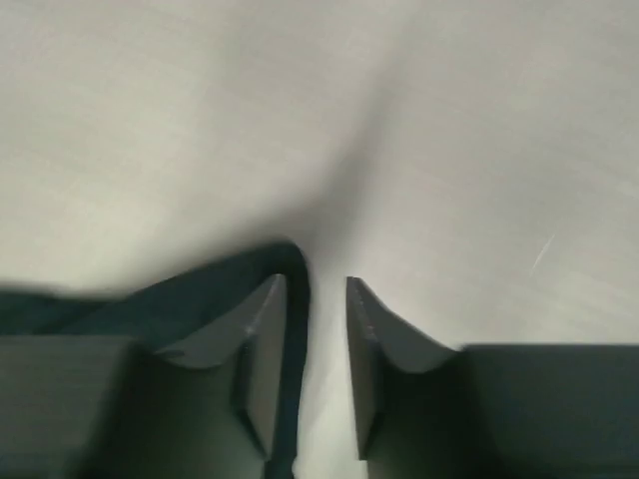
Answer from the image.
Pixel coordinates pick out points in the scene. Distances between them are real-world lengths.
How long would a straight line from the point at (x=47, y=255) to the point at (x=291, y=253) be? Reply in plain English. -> Around 0.156m, point to point.
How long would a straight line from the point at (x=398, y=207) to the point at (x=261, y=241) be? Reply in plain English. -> Around 0.086m, point to point.
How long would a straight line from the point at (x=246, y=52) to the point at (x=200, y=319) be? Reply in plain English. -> Around 0.160m, point to point.
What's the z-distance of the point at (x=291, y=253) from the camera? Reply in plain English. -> Approximately 0.238m.
